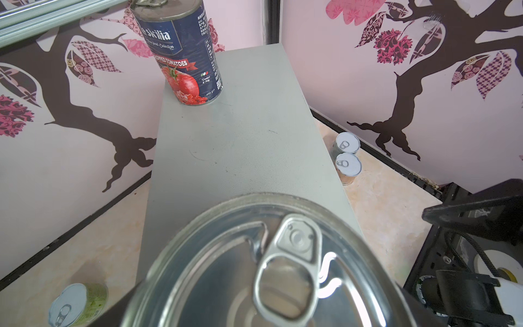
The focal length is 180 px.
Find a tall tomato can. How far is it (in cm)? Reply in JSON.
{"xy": [184, 54], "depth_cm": 20.7}
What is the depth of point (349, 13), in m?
0.491
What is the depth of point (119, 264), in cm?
47.9
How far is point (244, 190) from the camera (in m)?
0.200
